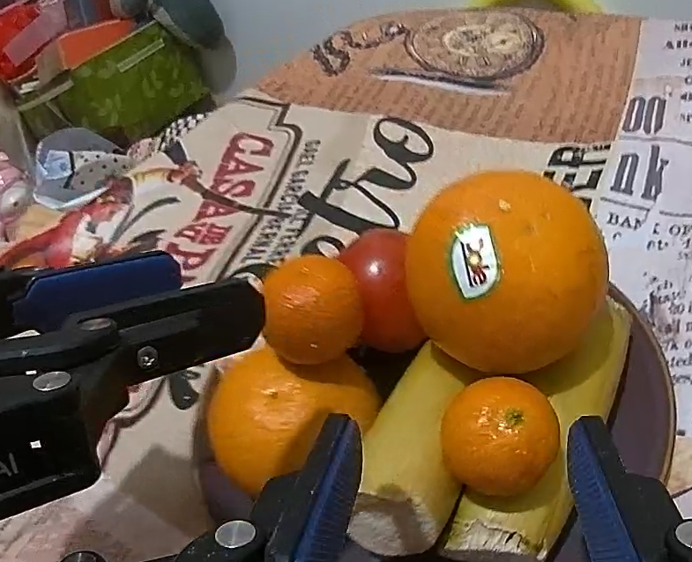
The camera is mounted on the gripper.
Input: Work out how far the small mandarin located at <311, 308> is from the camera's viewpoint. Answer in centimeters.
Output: Estimated at 17.2cm.
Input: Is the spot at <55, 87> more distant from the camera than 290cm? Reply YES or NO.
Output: NO
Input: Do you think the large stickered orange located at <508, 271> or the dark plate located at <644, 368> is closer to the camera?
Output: Looks like the large stickered orange.
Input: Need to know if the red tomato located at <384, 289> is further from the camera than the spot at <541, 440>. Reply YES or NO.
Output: YES
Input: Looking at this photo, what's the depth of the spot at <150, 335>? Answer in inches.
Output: Somewhere near 4.5in.
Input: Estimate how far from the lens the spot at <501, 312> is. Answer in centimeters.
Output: I'd say 14.6cm.
